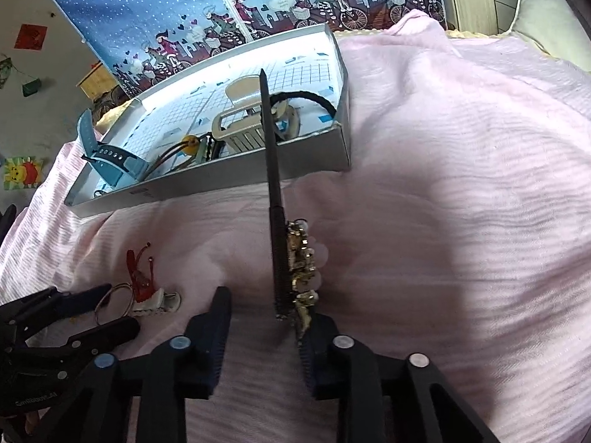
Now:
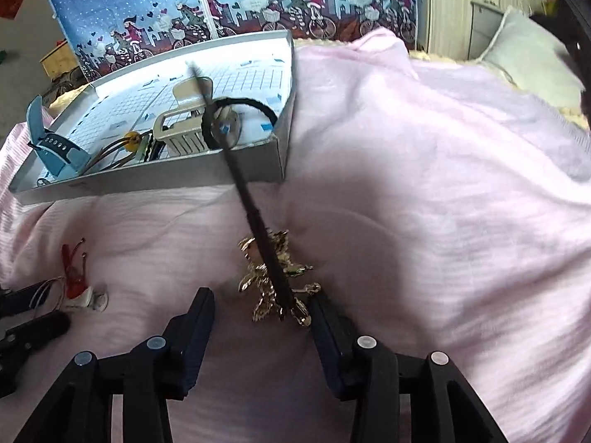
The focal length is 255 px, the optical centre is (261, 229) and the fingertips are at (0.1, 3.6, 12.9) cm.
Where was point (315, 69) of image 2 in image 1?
[360, 58]
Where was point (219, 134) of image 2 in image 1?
[278, 129]
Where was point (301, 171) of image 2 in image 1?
[366, 157]
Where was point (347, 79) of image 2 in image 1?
[394, 64]
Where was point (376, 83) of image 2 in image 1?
[423, 65]
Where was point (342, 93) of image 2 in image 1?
[392, 77]
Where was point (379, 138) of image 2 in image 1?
[436, 119]
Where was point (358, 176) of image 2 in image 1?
[422, 159]
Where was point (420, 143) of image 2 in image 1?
[475, 121]
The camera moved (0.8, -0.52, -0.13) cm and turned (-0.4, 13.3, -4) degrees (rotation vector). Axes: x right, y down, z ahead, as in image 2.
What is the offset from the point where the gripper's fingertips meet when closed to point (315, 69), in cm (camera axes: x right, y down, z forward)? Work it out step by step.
Same point in image 1: (360, 58)
Lens distortion: too large to triangulate
Depth by eye ≈ 22.8 cm
Right of the camera ≈ 5.7 cm
Down from the camera ≈ -17.1 cm
Offset = (right, down, depth) − fingertips = (5.7, -17.1, 22.8) − (0.1, 3.6, 12.9) = (5.6, -20.7, 9.9) cm
Would the fingertips close on that exact spot? no
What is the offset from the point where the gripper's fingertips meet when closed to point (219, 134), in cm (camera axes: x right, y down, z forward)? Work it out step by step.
Same point in image 1: (278, 129)
Lens distortion: small
Corrected for the turn = (278, 129) rotated by (0.4, -13.3, 4) degrees = (226, 125)
Parallax in y = 125 − 134 = -9 px, too small to triangulate
Depth by eye ≈ 15.3 cm
Right of the camera ≈ -2.7 cm
Down from the camera ≈ -6.1 cm
Offset = (right, down, depth) − fingertips = (-2.7, -6.1, 15.3) − (0.1, 3.6, 12.9) = (-2.8, -9.7, 2.4) cm
Would the fingertips close on that exact spot? no
